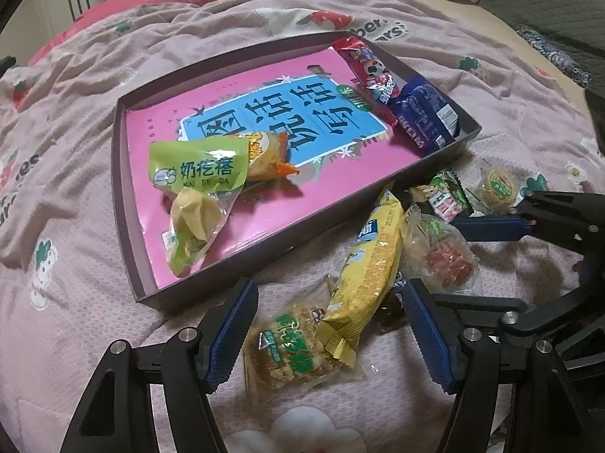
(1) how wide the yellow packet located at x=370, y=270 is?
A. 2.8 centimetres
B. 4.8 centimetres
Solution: A.
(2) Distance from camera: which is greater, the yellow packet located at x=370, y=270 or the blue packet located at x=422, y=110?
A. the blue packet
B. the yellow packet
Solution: A.
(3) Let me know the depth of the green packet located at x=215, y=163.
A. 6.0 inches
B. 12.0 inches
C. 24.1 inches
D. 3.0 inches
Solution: A.
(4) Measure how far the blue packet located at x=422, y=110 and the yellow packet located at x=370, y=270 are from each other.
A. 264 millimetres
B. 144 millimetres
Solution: B.
